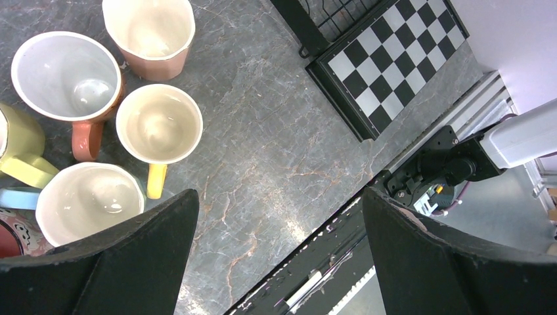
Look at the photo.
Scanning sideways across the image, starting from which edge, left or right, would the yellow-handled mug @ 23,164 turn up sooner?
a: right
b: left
b: left
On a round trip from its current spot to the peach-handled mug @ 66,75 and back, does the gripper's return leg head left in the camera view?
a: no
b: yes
a: no
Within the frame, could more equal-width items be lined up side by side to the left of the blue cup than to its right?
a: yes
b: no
b: no
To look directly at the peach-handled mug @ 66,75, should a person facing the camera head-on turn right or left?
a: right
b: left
a: right
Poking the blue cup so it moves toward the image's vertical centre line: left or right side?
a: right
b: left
b: left
